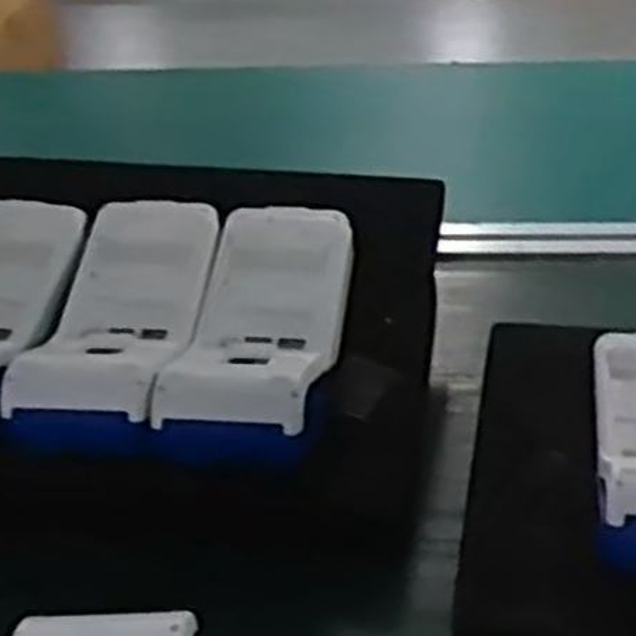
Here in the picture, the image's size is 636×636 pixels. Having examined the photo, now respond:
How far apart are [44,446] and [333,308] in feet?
0.591

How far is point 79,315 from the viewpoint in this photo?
640 millimetres

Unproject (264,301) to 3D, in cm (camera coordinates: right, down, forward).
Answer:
(-3.0, -0.9, 63.2)

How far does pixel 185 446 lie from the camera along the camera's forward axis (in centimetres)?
55.4

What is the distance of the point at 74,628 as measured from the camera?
476mm

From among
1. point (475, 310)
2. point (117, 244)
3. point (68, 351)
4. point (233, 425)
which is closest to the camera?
point (233, 425)

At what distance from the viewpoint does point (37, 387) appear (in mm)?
581

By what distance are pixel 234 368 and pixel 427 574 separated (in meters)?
0.146

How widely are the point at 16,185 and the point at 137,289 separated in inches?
4.29

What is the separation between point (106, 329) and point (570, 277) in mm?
344

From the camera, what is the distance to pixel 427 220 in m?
0.701

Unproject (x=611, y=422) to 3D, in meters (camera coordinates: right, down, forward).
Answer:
(0.166, 0.059, 0.615)

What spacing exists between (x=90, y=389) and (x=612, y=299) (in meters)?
0.401

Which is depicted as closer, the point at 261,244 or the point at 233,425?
the point at 233,425

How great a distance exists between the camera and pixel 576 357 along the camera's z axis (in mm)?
665

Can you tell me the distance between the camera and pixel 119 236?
68.3 centimetres

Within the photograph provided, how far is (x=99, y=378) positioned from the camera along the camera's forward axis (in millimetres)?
578

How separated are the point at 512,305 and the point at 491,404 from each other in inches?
4.92

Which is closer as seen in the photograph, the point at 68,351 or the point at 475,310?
the point at 68,351

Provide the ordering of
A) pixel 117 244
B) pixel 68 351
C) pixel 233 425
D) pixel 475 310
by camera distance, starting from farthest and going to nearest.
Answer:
pixel 475 310
pixel 117 244
pixel 68 351
pixel 233 425

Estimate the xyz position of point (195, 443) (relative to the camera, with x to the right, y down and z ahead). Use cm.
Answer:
(-6.1, 6.3, 55.2)

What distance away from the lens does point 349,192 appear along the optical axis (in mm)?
724
